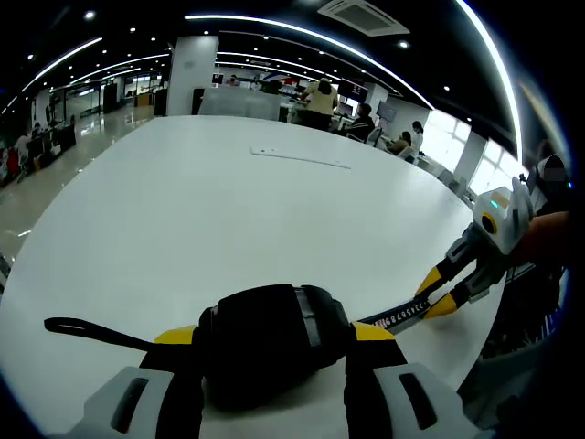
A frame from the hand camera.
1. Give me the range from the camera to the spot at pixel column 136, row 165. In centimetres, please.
30.7
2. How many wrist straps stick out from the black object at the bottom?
One
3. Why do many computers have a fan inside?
The fan moves air over hot parts such as the processor to keep them from overheating.
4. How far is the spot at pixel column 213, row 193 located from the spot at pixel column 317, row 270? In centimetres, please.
19.1
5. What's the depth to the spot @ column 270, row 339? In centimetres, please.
6.7
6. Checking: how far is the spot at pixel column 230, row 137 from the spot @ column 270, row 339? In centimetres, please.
58.7
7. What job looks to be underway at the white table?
Pulling out a measuring tape
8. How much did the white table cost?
I can't tell the table's price from a photo.
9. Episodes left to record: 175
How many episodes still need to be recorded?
175 episodes
